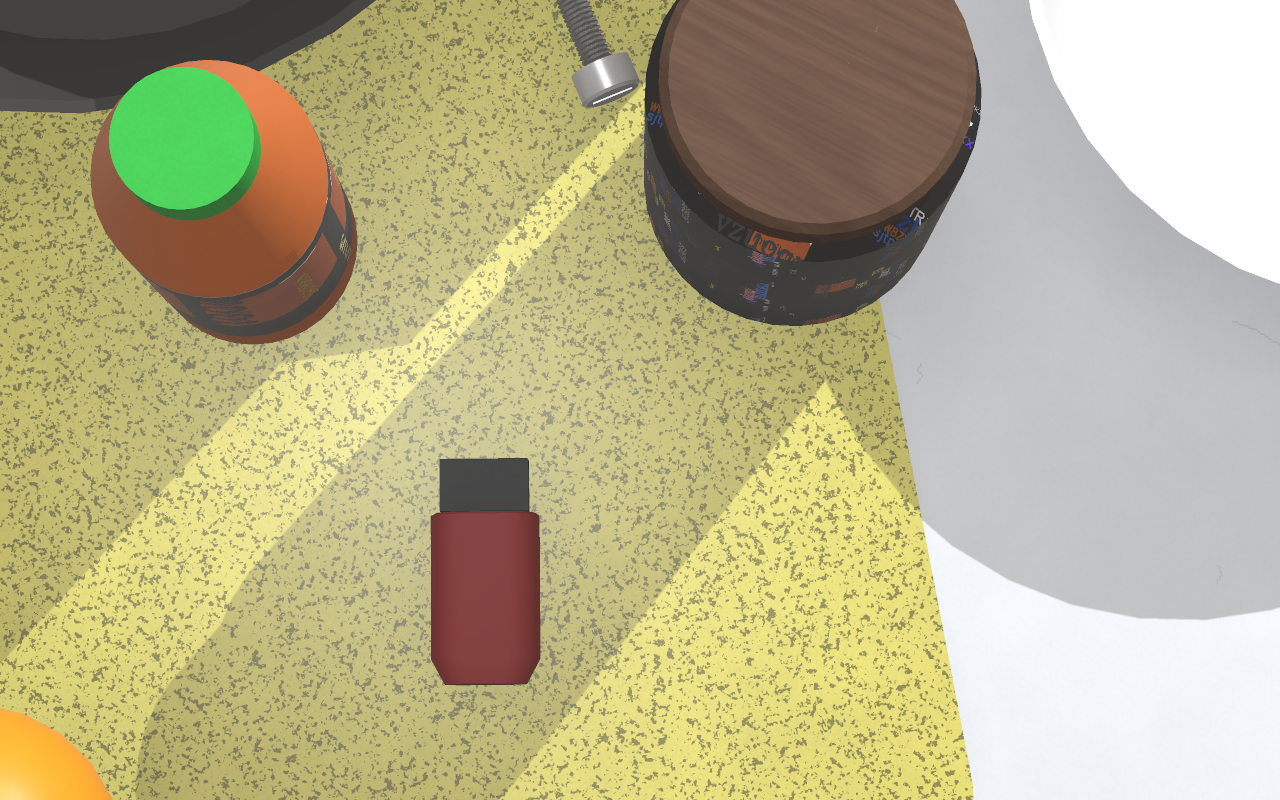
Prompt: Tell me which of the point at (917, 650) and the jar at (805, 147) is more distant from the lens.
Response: point at (917, 650)

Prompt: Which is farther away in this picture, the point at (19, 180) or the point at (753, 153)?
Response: point at (19, 180)

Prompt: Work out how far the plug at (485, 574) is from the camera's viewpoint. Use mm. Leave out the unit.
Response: 785

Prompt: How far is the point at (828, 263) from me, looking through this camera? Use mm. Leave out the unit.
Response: 708

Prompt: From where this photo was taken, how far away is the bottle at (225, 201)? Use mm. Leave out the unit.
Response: 686

